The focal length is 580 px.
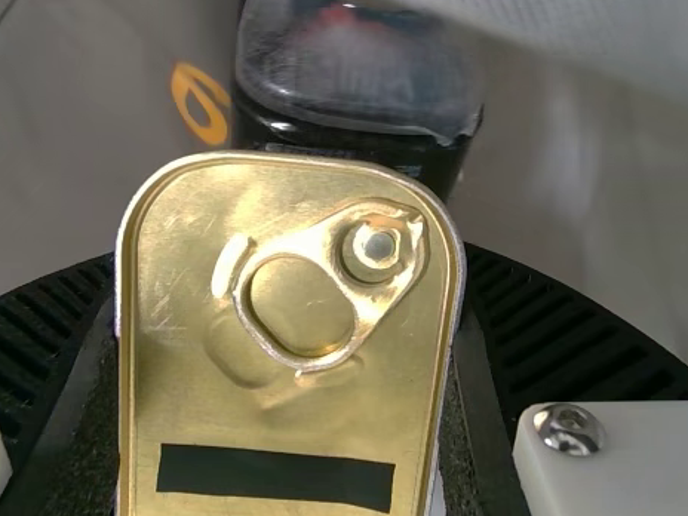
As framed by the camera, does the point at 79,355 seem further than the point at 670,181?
No

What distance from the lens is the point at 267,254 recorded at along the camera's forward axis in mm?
93

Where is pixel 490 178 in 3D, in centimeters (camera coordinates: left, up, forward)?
(-6.8, 3.7, 26.9)

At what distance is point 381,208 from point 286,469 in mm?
47

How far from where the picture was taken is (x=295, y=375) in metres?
0.097

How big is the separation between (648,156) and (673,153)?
0.013 metres

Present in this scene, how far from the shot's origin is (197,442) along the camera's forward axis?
99mm

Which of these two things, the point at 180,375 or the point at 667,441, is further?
the point at 180,375

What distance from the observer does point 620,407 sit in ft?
0.223

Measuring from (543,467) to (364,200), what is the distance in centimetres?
4.6

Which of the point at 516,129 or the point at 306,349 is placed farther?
the point at 516,129

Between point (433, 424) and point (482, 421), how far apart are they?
2.5 cm

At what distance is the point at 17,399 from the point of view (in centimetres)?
7.7

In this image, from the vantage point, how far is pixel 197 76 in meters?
0.275

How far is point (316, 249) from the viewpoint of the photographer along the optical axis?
0.305ft

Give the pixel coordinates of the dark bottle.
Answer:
(353, 88)

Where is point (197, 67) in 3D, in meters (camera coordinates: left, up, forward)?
(0.071, 0.093, 0.277)

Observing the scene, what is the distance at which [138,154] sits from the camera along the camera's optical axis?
10.33 inches

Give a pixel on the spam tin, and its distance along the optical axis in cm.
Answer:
(286, 407), 9.8 cm
